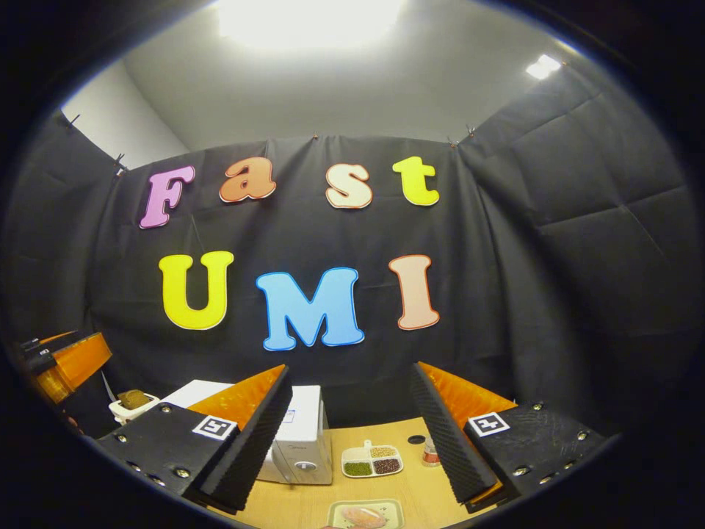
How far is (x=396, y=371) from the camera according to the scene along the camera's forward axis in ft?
2.432

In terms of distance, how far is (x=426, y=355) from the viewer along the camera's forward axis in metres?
0.767

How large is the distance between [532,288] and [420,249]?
448 millimetres

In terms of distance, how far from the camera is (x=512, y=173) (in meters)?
0.653

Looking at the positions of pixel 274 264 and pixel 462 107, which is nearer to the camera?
pixel 274 264

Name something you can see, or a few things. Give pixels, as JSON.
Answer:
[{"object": "small divided dish", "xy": [371, 461]}, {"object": "wooden table", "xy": [319, 507]}, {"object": "small white container", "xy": [131, 404]}, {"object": "small jar", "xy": [430, 452]}]

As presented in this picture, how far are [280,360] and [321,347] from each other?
0.148 metres

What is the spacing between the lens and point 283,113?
1614 millimetres

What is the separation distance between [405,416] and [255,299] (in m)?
0.746

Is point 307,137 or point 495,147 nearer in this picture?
point 495,147

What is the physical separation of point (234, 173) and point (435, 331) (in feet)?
3.424

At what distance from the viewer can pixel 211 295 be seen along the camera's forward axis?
68.3 cm

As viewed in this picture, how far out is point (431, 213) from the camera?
0.899m

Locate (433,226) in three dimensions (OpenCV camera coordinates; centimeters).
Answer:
(32.3, -17.1, 88.3)

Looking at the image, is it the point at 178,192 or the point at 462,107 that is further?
the point at 462,107

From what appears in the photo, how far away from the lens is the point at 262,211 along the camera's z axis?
2.565 feet

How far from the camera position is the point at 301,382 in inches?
26.92

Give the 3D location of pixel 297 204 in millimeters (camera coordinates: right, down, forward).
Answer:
(-201, -248, 812)
